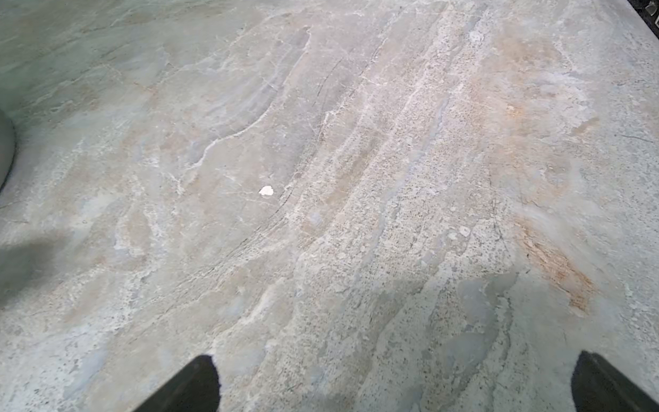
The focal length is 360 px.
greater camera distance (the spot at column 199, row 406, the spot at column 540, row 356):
The spot at column 540, row 356.
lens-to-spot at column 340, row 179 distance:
23.0 centimeters.
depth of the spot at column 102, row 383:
19.0 centimeters.
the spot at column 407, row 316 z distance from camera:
17.8 centimeters.
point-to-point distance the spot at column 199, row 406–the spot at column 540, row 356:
14.0 centimeters.
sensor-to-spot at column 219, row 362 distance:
18.4 centimeters.
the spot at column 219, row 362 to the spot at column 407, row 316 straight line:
8.9 centimeters.
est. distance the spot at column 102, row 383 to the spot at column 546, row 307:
20.9 centimeters.
